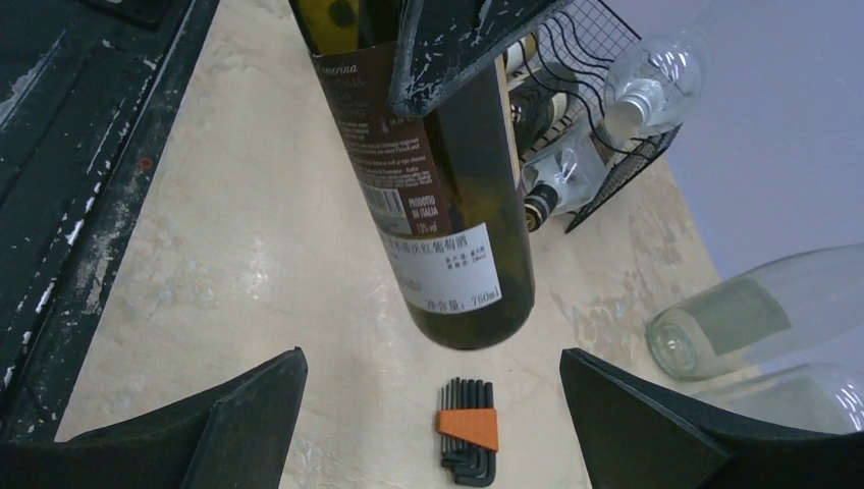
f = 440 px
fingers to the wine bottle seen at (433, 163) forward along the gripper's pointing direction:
6.1cm
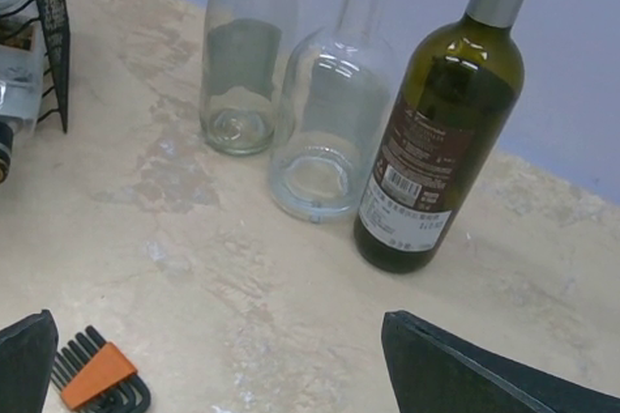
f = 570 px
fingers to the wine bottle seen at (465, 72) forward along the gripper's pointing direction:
21.8cm
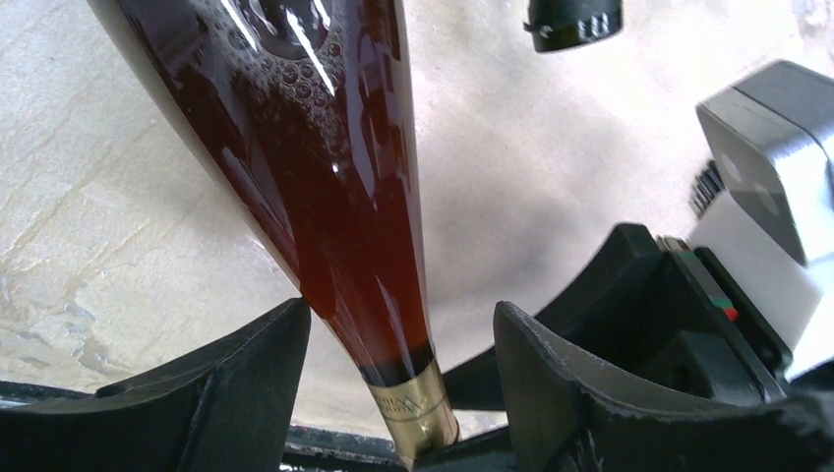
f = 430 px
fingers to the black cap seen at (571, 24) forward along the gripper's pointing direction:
5.8cm
